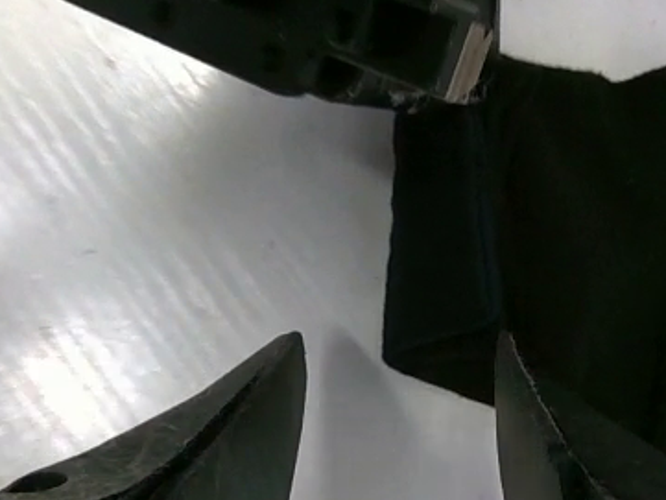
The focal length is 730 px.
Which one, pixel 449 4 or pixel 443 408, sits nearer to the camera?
pixel 449 4

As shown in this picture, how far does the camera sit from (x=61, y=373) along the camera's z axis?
17.3 cm

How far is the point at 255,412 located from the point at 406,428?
0.235ft

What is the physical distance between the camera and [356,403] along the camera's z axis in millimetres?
173

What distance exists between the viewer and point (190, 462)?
85mm

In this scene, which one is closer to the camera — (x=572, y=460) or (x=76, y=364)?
(x=572, y=460)

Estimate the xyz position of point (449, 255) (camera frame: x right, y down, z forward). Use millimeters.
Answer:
(26, 1, 159)

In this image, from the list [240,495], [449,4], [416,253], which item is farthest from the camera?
[416,253]

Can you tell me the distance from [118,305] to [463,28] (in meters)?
0.121

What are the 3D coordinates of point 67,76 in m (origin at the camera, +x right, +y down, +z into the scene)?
(-0.063, -0.042, 0.184)

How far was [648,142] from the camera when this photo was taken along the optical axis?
18.2 centimetres

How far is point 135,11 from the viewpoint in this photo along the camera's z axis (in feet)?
0.345

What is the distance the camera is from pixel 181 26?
0.101 meters

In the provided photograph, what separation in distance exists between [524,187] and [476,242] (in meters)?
0.031

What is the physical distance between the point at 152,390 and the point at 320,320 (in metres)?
0.042

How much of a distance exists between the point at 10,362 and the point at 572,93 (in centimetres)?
15.1

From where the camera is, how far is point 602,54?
0.615 ft

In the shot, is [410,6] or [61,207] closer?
[410,6]

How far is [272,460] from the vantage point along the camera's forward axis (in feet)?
0.391

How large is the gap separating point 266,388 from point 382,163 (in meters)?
0.082

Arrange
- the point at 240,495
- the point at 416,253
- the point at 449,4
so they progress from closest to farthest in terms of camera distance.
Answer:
the point at 449,4 → the point at 240,495 → the point at 416,253

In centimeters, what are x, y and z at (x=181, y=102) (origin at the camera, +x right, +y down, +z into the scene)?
(-3.6, -3.6, 18.3)

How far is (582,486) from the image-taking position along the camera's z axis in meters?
0.072
